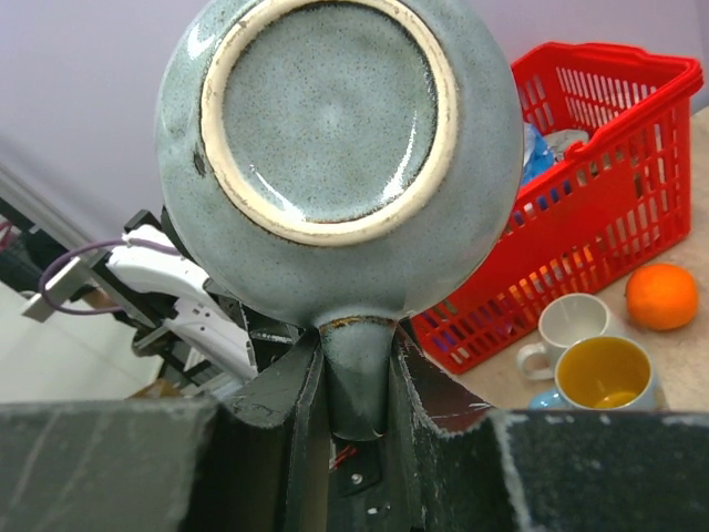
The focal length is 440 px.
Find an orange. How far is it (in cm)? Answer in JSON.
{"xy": [663, 297], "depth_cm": 48.0}
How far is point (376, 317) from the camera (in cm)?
10.3
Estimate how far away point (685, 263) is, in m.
0.561
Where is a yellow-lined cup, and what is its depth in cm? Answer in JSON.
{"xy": [604, 376], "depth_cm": 45.8}
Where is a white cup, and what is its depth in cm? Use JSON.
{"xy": [571, 326], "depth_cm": 52.6}
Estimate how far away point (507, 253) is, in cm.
52.0
